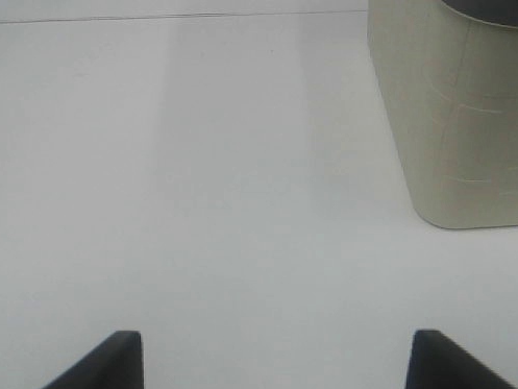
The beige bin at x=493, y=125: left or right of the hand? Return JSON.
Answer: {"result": "right"}
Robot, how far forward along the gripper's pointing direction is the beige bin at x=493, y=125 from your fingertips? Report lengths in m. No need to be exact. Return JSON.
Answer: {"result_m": 0.25}
